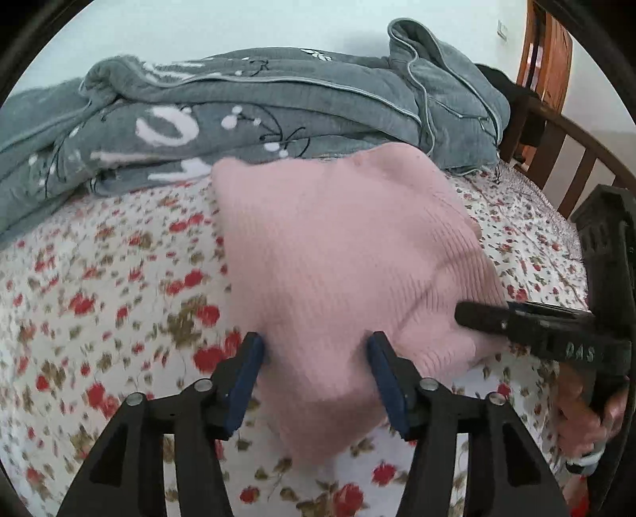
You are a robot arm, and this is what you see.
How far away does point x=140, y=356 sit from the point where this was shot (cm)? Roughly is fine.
13cm
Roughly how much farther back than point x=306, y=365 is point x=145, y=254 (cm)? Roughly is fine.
10cm
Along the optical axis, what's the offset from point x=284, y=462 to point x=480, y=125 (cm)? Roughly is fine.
25cm
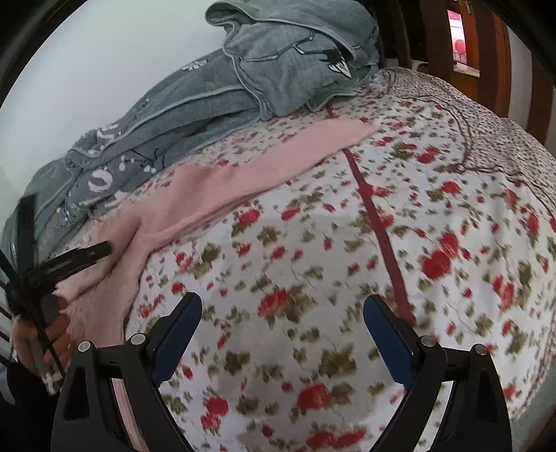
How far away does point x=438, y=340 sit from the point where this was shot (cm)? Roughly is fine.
10cm
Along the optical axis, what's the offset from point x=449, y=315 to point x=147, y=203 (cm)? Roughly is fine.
26cm
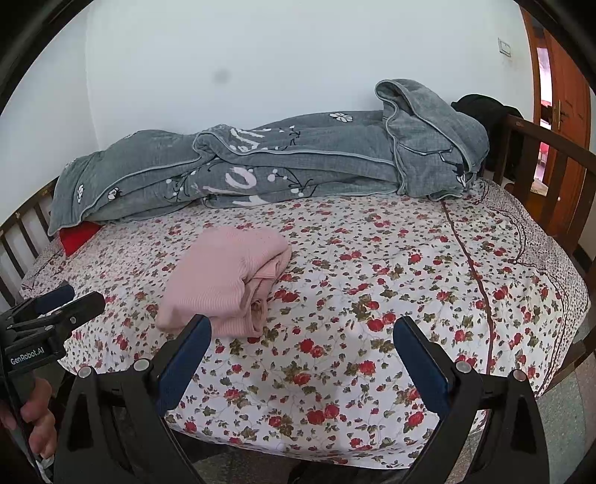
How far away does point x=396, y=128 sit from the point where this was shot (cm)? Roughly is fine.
55cm
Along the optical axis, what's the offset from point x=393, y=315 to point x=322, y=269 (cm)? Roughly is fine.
11cm
